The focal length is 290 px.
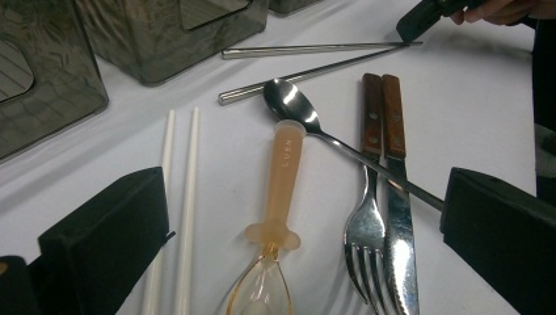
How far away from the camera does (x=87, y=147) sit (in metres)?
0.166

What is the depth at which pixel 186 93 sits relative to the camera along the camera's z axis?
0.212 m

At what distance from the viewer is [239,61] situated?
0.824 feet

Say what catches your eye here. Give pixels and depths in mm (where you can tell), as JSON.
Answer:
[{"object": "clear orange plastic spoon", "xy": [283, 177]}, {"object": "metal spoon", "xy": [291, 105], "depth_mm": 201}, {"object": "knife", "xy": [400, 223], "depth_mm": 159}, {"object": "fork", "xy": [366, 230], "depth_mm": 154}]

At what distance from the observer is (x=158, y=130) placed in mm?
184

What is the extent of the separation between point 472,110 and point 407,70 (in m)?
0.072

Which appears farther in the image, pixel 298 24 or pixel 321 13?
pixel 321 13

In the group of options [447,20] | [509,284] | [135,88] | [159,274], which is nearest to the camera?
[509,284]

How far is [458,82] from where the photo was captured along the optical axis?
289 millimetres

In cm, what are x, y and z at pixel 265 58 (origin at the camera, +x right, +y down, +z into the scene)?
(-1.2, -9.1, 26.1)

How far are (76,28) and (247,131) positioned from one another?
0.360ft

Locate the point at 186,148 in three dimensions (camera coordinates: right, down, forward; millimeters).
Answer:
(-57, -5, 178)

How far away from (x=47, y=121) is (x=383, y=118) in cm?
21.9

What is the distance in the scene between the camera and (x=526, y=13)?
294mm

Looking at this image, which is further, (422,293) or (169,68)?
(169,68)

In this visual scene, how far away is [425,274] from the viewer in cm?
14.6

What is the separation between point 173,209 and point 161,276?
0.034 m

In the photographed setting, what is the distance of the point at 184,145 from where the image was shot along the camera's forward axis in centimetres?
18.0
